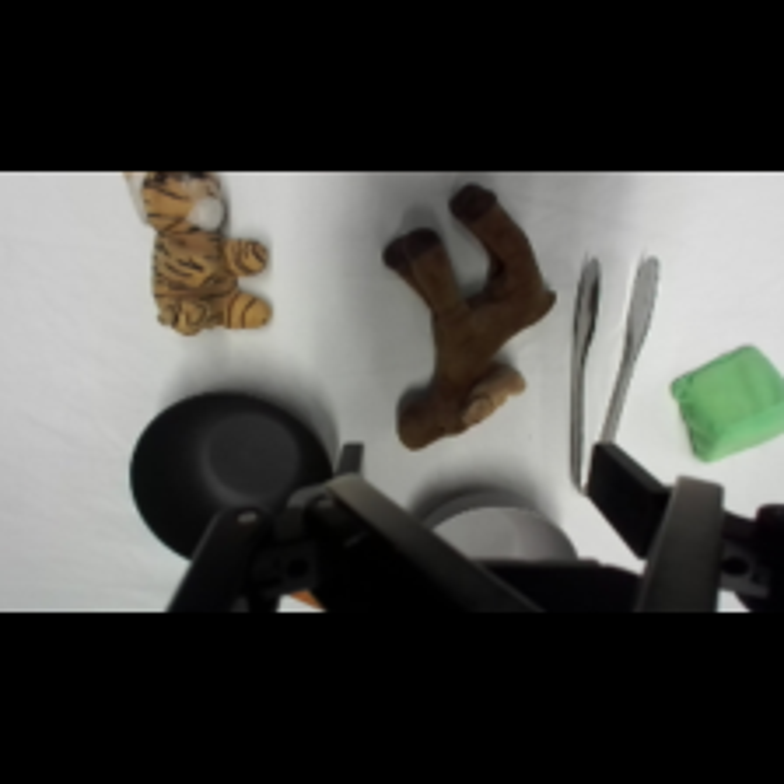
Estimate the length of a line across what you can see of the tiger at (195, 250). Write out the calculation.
Physical span ≈ 7.5 cm
Opposite edges: (153, 260), (252, 238)
Apparent span = √((252 − 153)² + (260 − 238)²) = 101 px
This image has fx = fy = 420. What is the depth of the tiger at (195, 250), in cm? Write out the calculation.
Depth = focal length × physical span ÷ apparent span = 420 × 7.5 ÷ 101 = 31.2 cm
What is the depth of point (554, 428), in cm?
43.1
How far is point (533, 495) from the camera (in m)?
0.452
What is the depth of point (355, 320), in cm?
39.1
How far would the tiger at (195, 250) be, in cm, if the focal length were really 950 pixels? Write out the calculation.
Depth = focal length × physical span ÷ apparent span = 950 × 7.5 ÷ 101 = 70.5 cm
